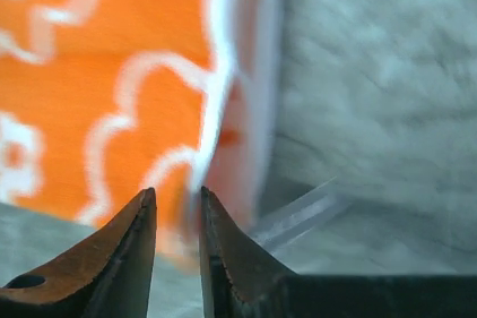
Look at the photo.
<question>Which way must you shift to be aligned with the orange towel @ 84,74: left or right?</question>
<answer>left</answer>
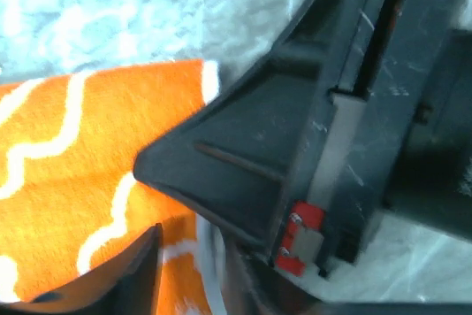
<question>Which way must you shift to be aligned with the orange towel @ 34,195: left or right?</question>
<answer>left</answer>
